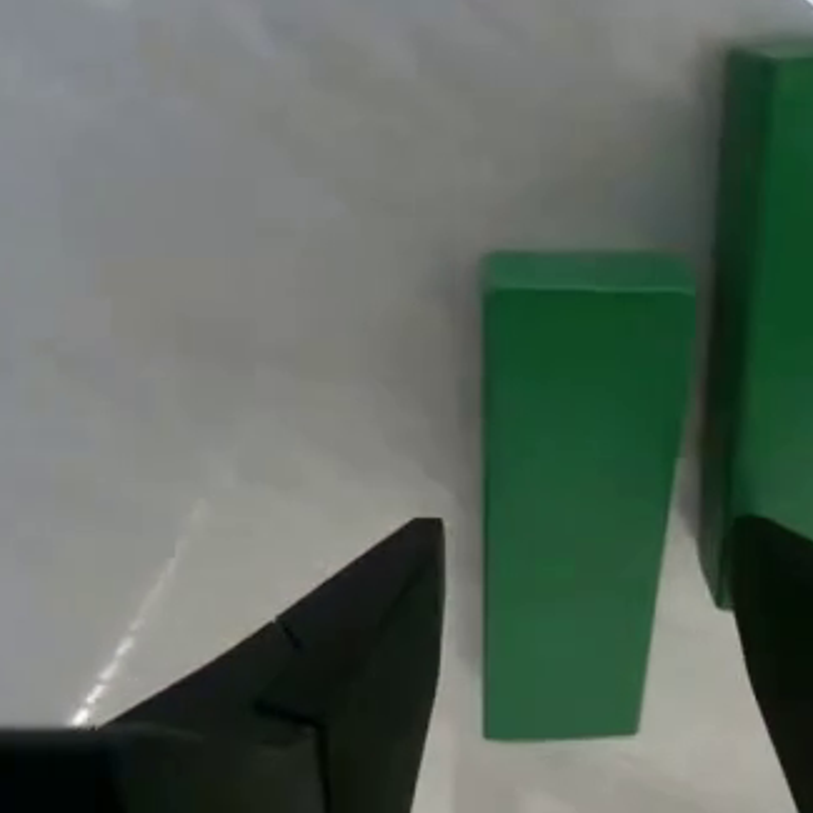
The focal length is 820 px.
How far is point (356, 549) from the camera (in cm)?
13.1
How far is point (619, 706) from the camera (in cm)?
13.2
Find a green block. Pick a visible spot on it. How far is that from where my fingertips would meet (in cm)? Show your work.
Where the fingertips would meet: at (610, 564), depth ≈ 10.9 cm
Green block: at (589, 311), depth ≈ 9.8 cm
Forward = object depth − fingertip depth = 9.8 − 10.9 = -1.1 cm
Right of the fingertips ≈ -0.4 cm
Down from the fingertips ≈ -3.2 cm
Straight-line distance = √(forward² + right² + down²) = √((-1.1)² + (-0.4)² + (-3.2)²) = 3.4 cm
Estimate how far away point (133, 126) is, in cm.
9.9
